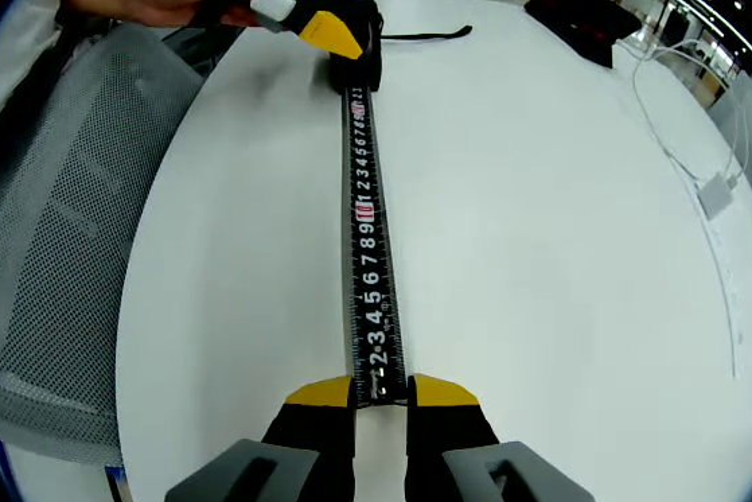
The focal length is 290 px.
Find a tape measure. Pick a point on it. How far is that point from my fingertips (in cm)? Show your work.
Where the fingertips would meet: pixel (392, 364), depth: about 12.5 cm
Tape measure: pixel (369, 276), depth: about 13.4 cm
Ahead = object depth - fingertip depth = 13.4 - 12.5 = 0.9 cm
Right of the fingertips: about -1.1 cm
Down from the fingertips: about -4.2 cm
Distance = sqrt(ahead^2 + right^2 + down^2) = sqrt(0.9^2 + (-1.1)^2 + (-4.2)^2) = 4.4 cm
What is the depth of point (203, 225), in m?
0.175
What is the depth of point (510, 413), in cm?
12.1
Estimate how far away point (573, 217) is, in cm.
17.3
